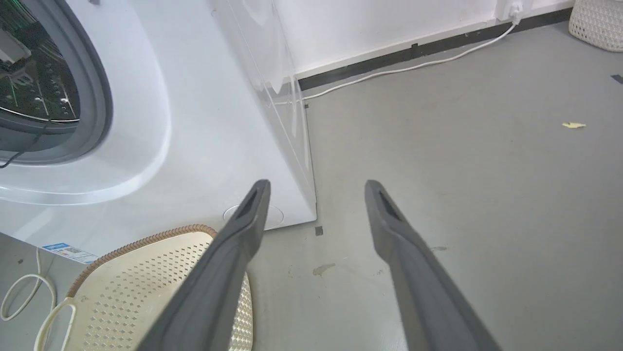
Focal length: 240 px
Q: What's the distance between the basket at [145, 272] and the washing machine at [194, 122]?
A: I get 37.0 cm.
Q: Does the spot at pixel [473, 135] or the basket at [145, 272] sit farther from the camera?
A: Probably the spot at pixel [473, 135].
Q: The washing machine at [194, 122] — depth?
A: Close to 27.9 cm.
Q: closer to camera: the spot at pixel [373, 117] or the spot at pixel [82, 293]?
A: The spot at pixel [82, 293] is closest.
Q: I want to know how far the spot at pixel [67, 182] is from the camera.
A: Roughly 36.7 cm from the viewpoint.
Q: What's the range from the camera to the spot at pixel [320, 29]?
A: Roughly 70.1 cm from the viewpoint.
